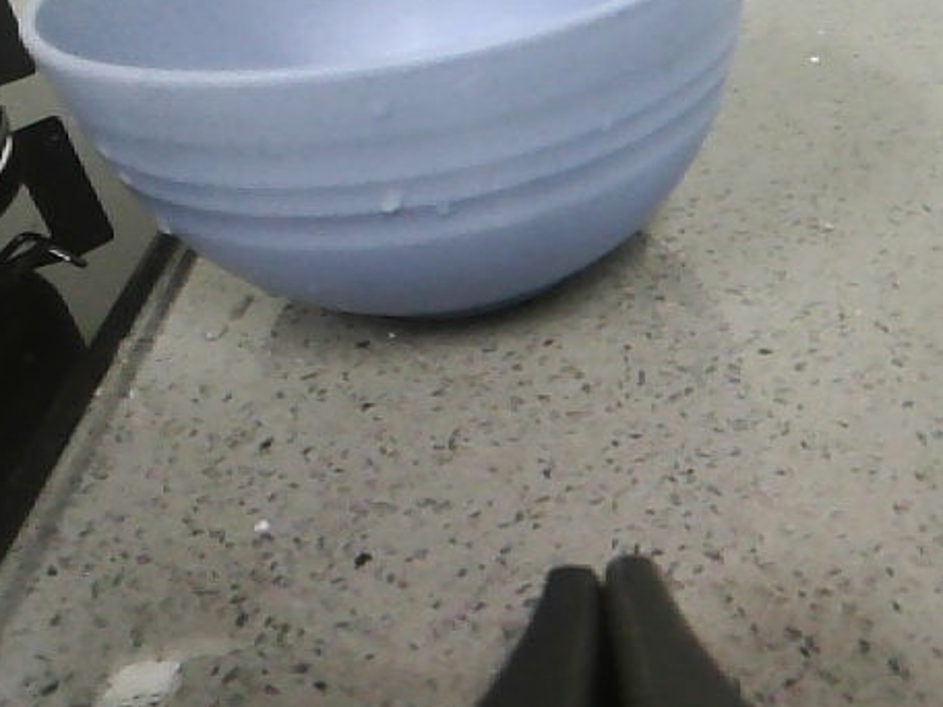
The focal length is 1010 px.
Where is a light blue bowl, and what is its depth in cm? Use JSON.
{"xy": [402, 102], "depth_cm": 15.8}
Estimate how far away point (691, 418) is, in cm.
19.4
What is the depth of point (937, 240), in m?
0.235
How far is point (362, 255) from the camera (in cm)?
18.2
